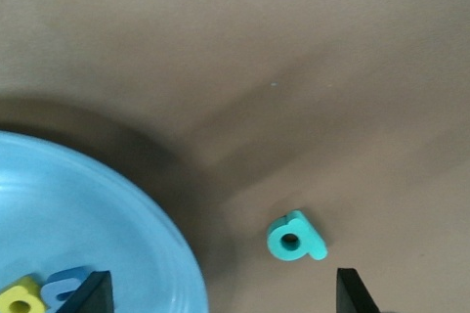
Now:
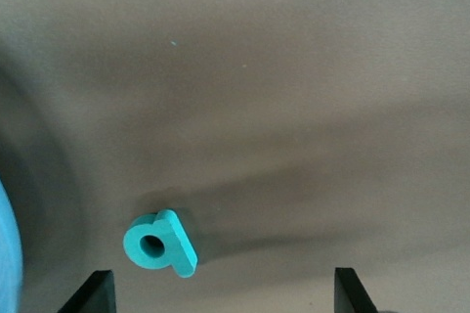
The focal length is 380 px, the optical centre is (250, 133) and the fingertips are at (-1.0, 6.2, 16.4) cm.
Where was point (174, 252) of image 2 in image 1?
[307, 242]
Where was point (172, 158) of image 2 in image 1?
[289, 171]
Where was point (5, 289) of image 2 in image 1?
[187, 309]
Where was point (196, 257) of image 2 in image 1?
[325, 242]
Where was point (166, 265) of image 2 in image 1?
[304, 254]
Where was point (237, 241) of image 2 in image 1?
[354, 221]
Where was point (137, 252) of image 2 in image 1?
[279, 250]
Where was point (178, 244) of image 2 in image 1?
[309, 235]
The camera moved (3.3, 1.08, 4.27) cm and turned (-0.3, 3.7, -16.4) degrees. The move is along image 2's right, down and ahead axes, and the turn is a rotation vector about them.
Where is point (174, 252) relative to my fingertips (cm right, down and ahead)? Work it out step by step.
Match in image 1: (307, 242)
Lens distortion: small
Without the rotation = (307, 242) rotated by (0.3, -3.7, 16.4) degrees = (250, 247)
Parallax in x = 250 − 174 = 76 px
Pixels from centre = 250 − 250 = 0 px
Depth = (focal length × move right − pixels from centre × move ahead) ÷ parallax = (380 × 3.3 − 0 × 4.27) ÷ 76 = (1254 − 0) ÷ 76 = 1254 ÷ 76 = 16.5 cm
Right of the camera = (x − centre x) × depth ÷ focal length = (174 − 250) × 16.5 ÷ 380 = -3.3 cm
Down from the camera = (y − centre y) × depth ÷ focal length = (252 − 133) × 16.5 ÷ 380 = 5.2 cm
From the fingertips = (right, down, depth) − fingertips = (-3.3, 5.2, 16.5) − (-1.0, 6.2, 16.4) = (-2.3, -1.0, 0.1) cm
Between the fingers? maybe
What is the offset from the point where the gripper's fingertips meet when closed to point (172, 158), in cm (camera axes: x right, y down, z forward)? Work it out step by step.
Match in image 1: (289, 171)
Lens distortion: small
Without the rotation = (289, 171) rotated by (0.3, -3.7, 16.4) degrees = (253, 175)
Parallax in x = 253 − 172 = 81 px
Pixels from centre = 253 − 250 = 3 px
Depth = (focal length × move right − pixels from centre × move ahead) ÷ parallax = (380 × 3.3 − 3 × 4.27) ÷ 81 = (1254 − 12.81) ÷ 81 = 1241.19 ÷ 81 = 15.3 cm
Right of the camera = (x − centre x) × depth ÷ focal length = (172 − 250) × 15.3 ÷ 380 = -3.1 cm
Down from the camera = (y − centre y) × depth ÷ focal length = (158 − 133) × 15.3 ÷ 380 = 1.0 cm
From the fingertips = (right, down, depth) − fingertips = (-3.1, 1.0, 15.3) − (-1.0, 6.2, 16.4) = (-2.1, -5.2, -1.1) cm
Between the fingers? no
